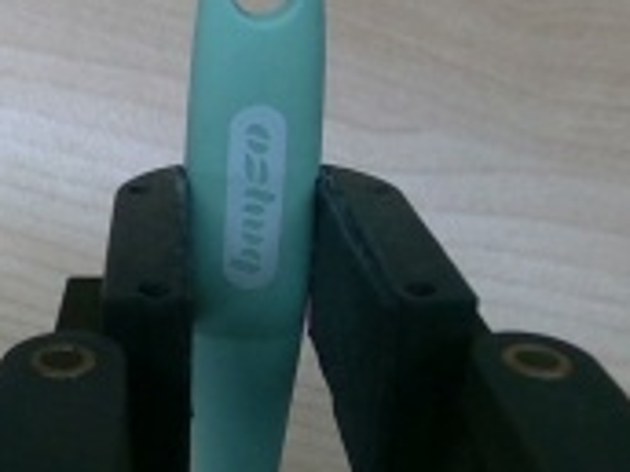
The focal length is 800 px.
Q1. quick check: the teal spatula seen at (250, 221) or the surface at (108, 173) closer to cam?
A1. the teal spatula seen at (250, 221)

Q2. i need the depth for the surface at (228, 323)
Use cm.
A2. about 11.1 cm

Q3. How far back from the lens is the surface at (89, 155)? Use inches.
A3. about 7.6 in

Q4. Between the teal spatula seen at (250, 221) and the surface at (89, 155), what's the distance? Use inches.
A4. about 4.1 in

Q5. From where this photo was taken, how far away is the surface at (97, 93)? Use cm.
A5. about 19.4 cm

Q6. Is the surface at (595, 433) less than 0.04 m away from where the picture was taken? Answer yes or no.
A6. no

